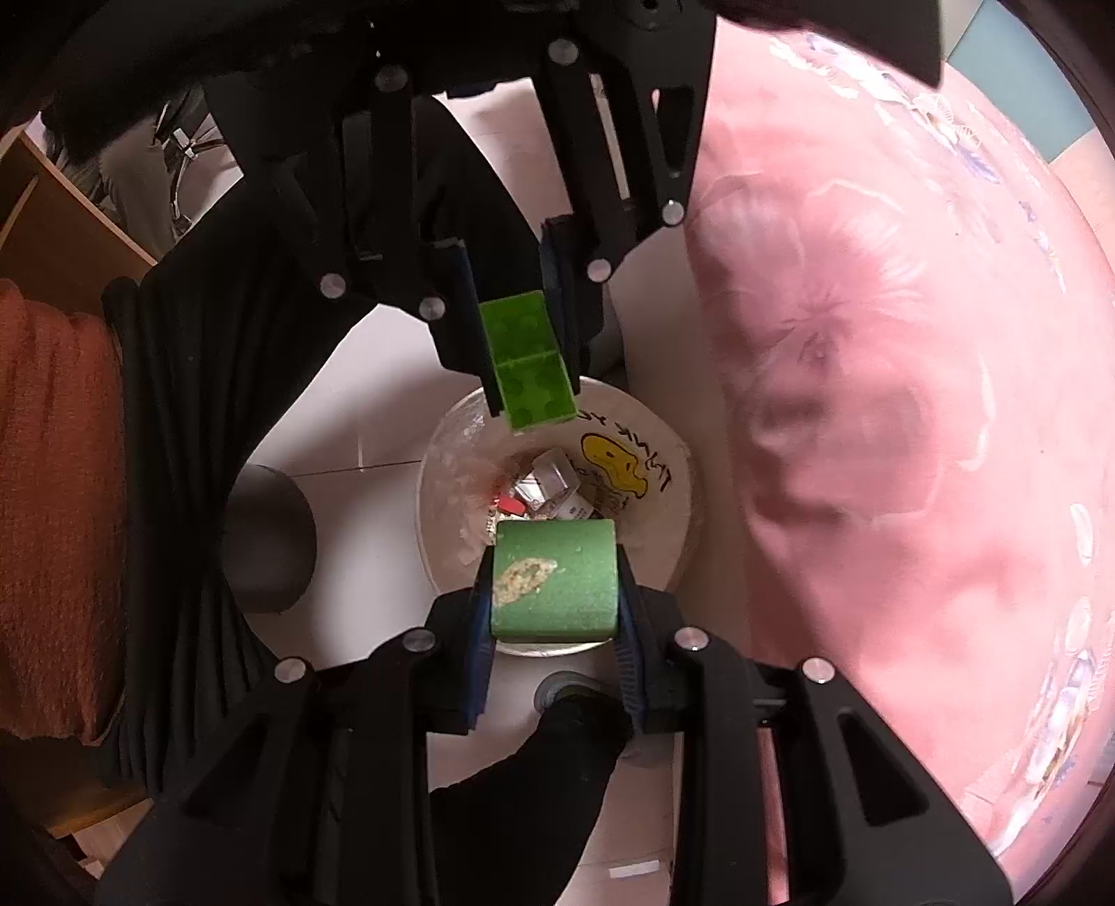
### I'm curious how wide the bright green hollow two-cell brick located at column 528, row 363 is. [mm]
21 mm

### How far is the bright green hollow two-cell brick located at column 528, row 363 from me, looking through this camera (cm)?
12.9 cm

